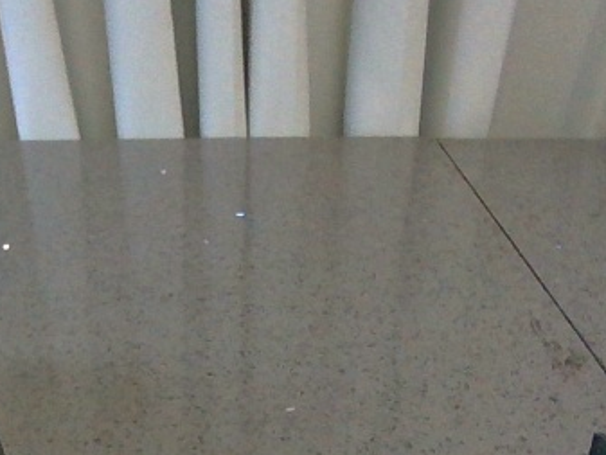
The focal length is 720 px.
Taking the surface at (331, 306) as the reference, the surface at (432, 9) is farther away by 268 mm.
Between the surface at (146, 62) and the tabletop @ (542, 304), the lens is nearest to the tabletop @ (542, 304).
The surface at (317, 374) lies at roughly 365 mm from the camera.
